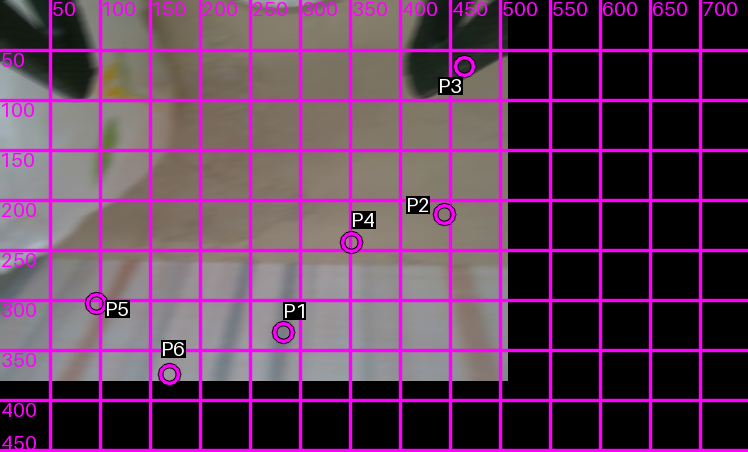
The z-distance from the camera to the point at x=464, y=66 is 7.5 centimeters.
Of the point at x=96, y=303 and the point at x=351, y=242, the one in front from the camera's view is the point at x=351, y=242.
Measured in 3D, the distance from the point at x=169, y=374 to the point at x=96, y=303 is 24.0 centimeters.
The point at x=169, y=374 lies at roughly 51.3 centimeters from the camera.
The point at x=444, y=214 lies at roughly 45.2 centimeters from the camera.
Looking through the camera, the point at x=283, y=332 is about 51.5 centimeters away.
